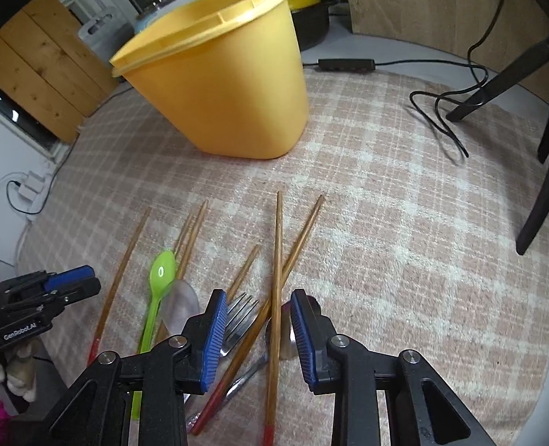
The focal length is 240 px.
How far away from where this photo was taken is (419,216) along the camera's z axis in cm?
16.1

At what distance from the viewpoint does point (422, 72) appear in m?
0.222

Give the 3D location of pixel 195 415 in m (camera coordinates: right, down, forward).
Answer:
(-0.062, 0.155, 0.140)

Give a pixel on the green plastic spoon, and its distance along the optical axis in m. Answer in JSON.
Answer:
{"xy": [155, 287], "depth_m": 0.177}

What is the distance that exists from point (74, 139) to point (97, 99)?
12.9 centimetres

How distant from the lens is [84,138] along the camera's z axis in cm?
40.9

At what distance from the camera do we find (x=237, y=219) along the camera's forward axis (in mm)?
202

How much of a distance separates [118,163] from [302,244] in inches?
11.89

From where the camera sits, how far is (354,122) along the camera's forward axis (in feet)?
0.692

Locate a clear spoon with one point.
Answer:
(182, 306)

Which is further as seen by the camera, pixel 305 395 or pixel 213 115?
pixel 213 115

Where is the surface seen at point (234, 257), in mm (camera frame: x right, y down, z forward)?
(-32, 27, 189)

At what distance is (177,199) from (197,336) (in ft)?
0.602

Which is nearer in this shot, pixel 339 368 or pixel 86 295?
pixel 339 368

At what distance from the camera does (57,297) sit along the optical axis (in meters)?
0.137

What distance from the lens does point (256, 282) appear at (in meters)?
0.176

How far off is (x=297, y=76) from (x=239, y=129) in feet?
0.211

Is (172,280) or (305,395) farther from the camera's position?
(172,280)

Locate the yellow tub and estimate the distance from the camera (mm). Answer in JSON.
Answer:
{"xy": [224, 92], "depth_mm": 139}

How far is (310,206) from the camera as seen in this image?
18.9 centimetres

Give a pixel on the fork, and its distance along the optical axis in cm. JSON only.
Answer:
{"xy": [238, 319], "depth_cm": 16.5}

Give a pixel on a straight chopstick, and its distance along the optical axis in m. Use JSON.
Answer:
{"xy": [276, 272], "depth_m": 0.167}
